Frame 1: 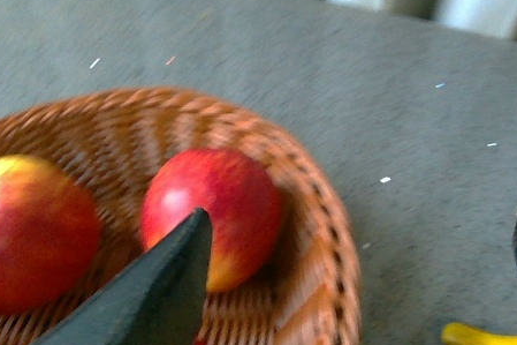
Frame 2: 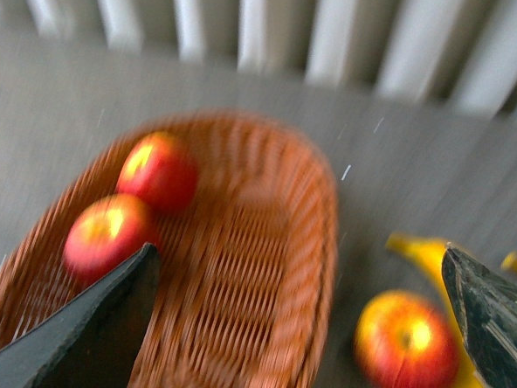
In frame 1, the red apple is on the left.
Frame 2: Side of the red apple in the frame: left.
